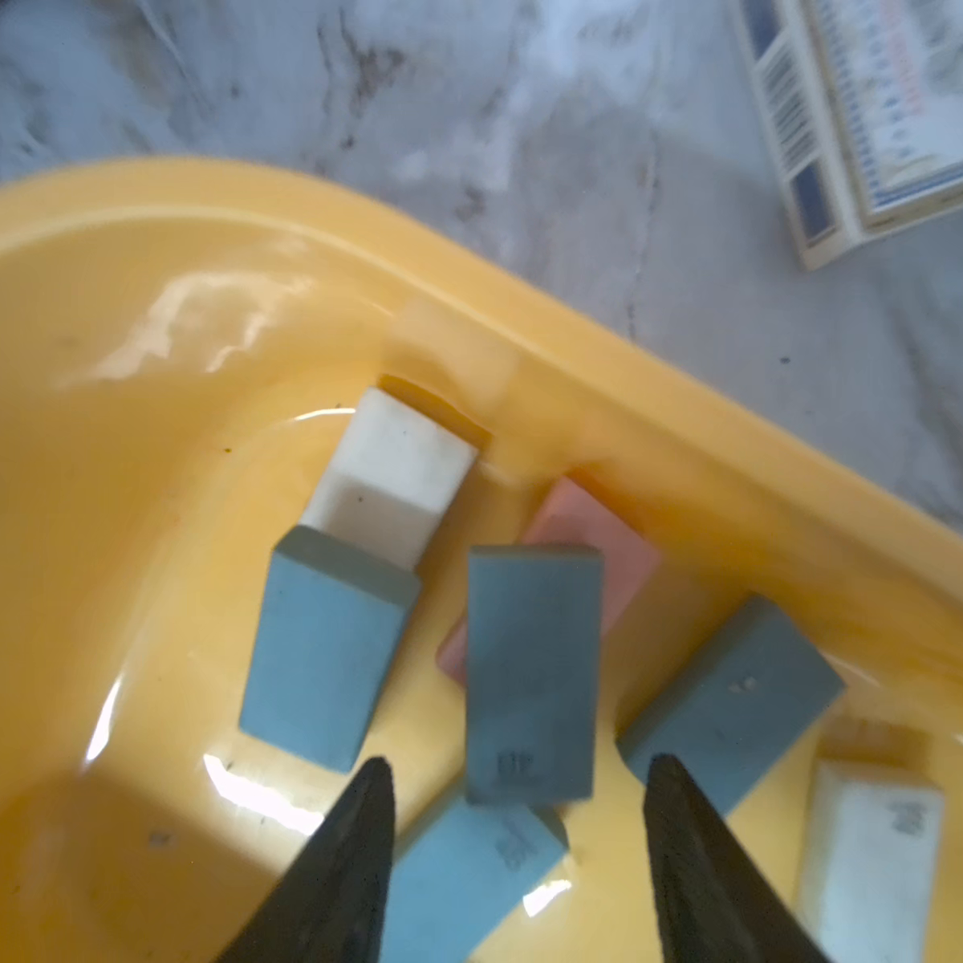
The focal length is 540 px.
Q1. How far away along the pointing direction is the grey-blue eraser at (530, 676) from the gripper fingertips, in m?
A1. ~0.010 m.

